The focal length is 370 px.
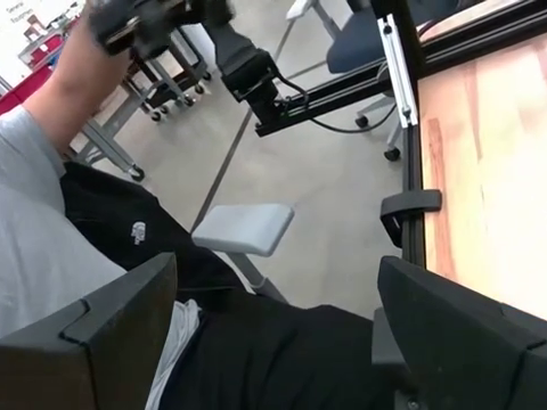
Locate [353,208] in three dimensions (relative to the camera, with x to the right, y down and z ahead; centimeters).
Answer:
(35.9, 1.8, 171.1)

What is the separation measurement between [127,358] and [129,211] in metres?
0.83

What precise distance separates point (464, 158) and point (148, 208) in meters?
0.70

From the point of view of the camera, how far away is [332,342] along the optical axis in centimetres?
54.5

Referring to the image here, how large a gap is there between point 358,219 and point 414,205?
1.28 metres

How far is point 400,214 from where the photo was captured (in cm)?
40.3

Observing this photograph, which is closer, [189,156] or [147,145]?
[189,156]

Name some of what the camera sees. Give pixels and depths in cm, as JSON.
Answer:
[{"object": "seated person", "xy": [17, 205], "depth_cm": 50.1}]

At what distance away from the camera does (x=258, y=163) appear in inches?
96.82

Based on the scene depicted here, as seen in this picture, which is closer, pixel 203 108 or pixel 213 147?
pixel 213 147

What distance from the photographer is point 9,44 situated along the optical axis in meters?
4.22

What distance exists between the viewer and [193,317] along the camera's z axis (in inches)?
27.18

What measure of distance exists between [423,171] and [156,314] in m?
0.41

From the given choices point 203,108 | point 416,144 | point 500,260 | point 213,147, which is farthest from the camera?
point 203,108

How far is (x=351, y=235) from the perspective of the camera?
1611 millimetres

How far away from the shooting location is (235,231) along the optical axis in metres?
0.65

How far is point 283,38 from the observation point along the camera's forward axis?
3.77 m

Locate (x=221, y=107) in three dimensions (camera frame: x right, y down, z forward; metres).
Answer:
(-0.510, -0.947, 3.578)
